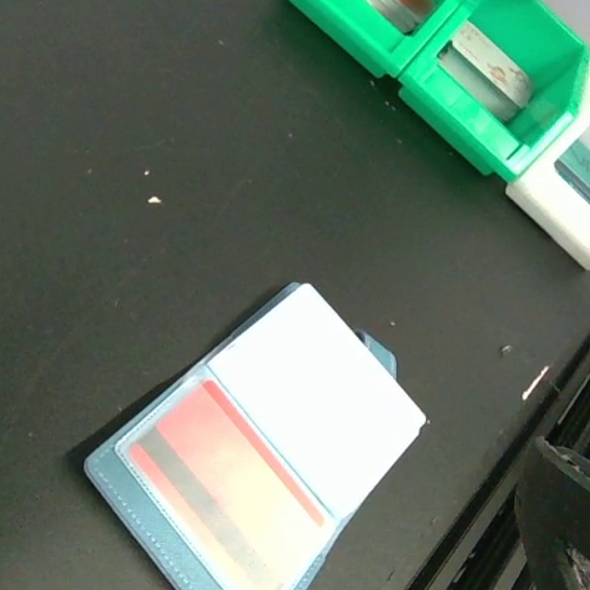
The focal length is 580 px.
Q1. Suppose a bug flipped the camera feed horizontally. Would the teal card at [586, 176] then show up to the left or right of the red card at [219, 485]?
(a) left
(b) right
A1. a

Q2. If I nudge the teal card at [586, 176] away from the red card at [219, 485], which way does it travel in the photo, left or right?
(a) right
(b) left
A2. a

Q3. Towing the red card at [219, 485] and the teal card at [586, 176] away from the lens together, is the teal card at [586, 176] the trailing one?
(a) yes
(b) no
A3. b

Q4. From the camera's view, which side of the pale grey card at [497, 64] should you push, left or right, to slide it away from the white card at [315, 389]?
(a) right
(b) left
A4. b

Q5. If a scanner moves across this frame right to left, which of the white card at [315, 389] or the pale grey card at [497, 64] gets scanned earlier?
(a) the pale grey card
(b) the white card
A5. a

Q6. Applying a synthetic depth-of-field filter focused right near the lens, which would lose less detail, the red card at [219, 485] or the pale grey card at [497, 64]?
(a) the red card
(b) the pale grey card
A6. a

